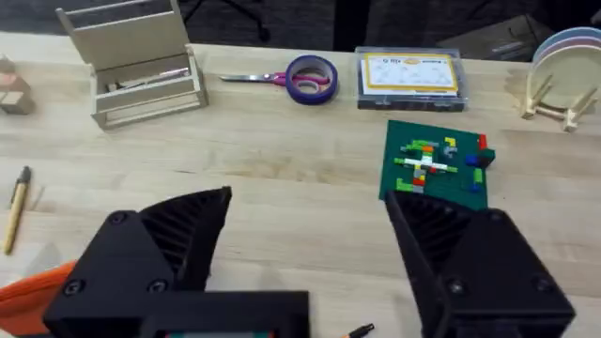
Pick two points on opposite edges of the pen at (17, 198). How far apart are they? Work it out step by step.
True size ≈ 14.4 cm
Endpoints: (4, 254), (26, 166)
Size in pixels = sqrt((26 - 4)^2 + (254 - 166)^2) = 91 px
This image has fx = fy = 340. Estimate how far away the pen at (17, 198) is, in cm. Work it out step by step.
Depth = focal length * true size / size in pixels = 340 * 14.4 / 91 = 53.8 cm
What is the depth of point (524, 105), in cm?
61.0
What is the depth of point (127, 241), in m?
0.129
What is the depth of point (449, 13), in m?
2.221
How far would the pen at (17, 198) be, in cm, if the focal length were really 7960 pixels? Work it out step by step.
Depth = focal length * true size / size in pixels = 7960 * 14.4 / 91 = 1259.6 cm
